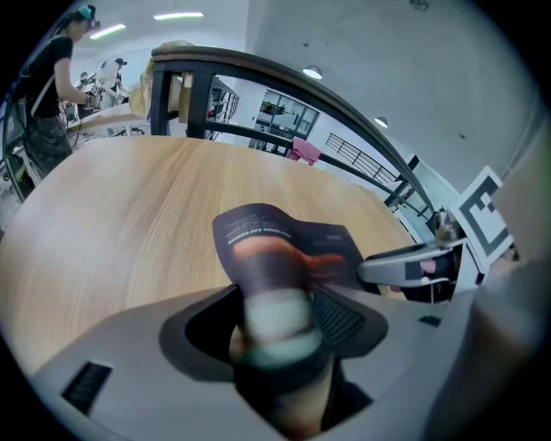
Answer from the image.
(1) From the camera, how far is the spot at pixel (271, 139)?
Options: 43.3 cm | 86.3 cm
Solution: 43.3 cm
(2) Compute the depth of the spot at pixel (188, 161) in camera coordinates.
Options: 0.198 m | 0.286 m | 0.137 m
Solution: 0.198 m
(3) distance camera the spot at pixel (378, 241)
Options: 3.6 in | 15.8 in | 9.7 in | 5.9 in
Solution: 9.7 in
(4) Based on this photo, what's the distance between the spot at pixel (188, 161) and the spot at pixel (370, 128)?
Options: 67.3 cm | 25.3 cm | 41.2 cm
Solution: 67.3 cm
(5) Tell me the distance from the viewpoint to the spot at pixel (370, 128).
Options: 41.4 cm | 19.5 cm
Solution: 41.4 cm
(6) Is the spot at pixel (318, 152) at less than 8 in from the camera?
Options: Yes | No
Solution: No
